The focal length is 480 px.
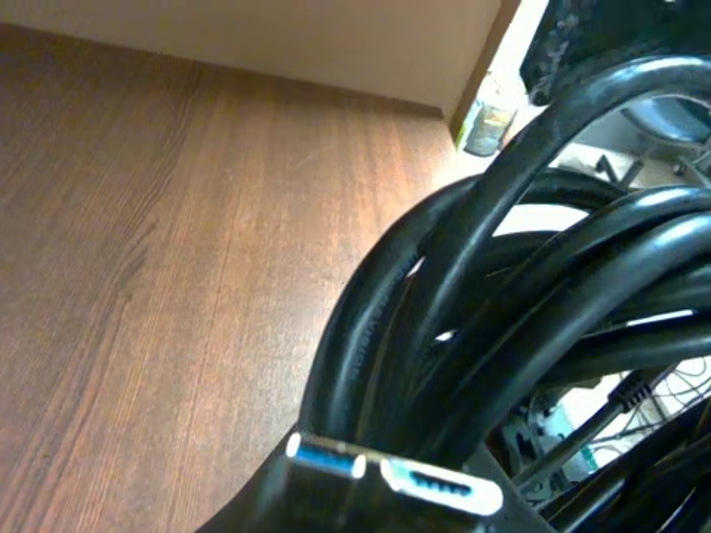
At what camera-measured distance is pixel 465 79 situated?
0.792m

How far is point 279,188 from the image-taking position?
589 mm

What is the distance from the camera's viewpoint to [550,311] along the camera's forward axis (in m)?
0.083

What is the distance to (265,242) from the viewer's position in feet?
1.720

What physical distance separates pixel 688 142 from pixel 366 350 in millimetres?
2290

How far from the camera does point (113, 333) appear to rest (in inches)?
16.40

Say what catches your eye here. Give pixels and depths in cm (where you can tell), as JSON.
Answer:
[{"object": "blue insert", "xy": [326, 459], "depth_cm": 6.9}, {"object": "cables", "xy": [585, 296]}]

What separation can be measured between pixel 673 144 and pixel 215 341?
208.3 centimetres

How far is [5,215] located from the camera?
0.481 m

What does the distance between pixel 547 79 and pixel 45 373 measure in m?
0.404

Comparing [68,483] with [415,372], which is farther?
[68,483]

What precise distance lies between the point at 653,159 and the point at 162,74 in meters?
2.758

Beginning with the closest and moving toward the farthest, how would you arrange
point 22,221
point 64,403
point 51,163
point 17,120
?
point 64,403
point 22,221
point 51,163
point 17,120

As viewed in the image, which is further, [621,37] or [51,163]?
[51,163]

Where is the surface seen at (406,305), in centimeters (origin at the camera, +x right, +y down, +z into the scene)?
(0.9, 0.7, 8.5)

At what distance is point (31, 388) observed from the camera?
37.4 centimetres

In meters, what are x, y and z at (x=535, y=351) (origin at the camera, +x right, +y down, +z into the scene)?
(0.031, 0.015, 0.081)

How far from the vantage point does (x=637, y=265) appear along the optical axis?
0.269ft
